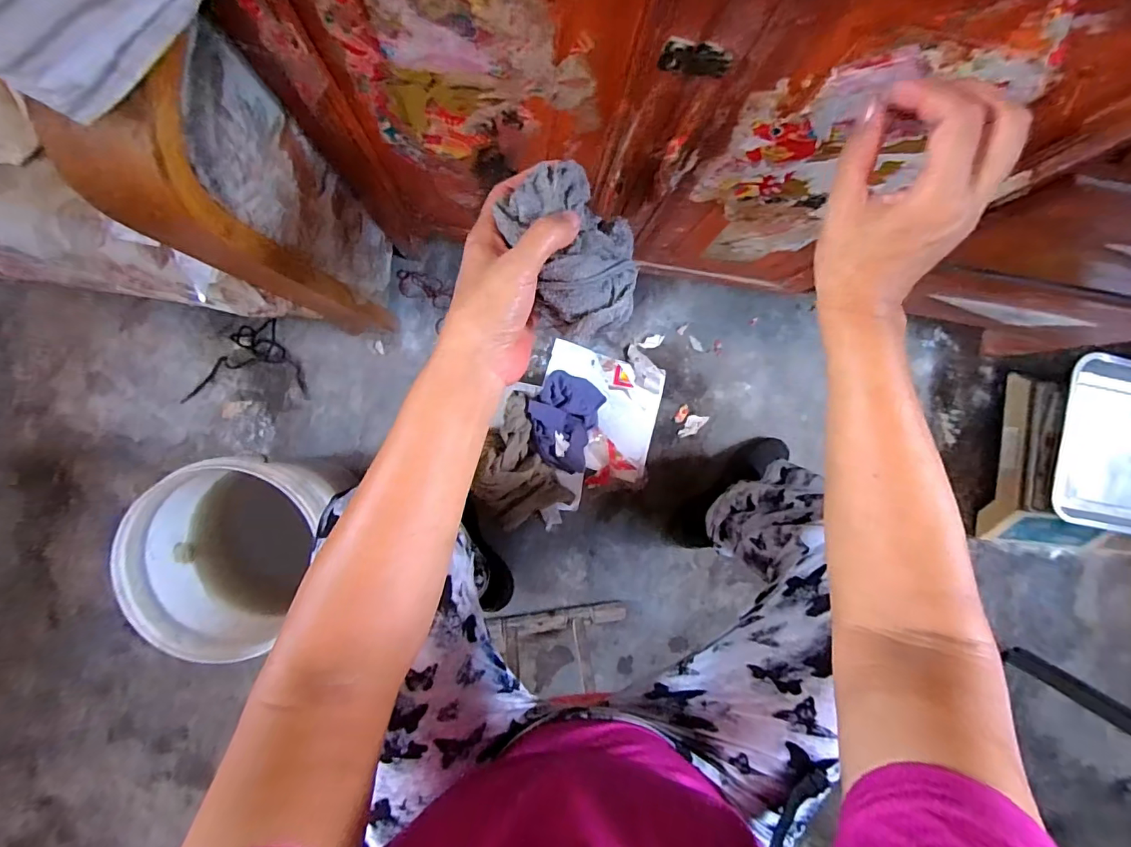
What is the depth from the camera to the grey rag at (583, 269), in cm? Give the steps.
Edge pixels: (535, 165), (609, 331)
True span across the view: about 12.6 cm
Span in the image = sqrt((609 - 535)^2 + (331 - 165)^2) = 182 px
Focal length: about 490 px
Distance from the camera = focal length * true span / span in the image = 490 * 12.6 / 182 = 33.9 cm
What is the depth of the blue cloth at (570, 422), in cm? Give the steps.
Edge pixels: (574, 375), (548, 465)
True span across the view: about 16.4 cm
Span in the image = sqrt((574 - 548)^2 + (465 - 375)^2) = 94 px
Distance from the camera = focal length * true span / span in the image = 490 * 16.4 / 94 = 85.5 cm
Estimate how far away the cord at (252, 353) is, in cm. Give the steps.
Edge pixels: (181, 400), (308, 393)
True span across the view: about 22.2 cm
Span in the image = sqrt((308 - 181)^2 + (400 - 393)^2) = 127 px
Distance from the camera = focal length * true span / span in the image = 490 * 22.2 / 127 = 85.7 cm
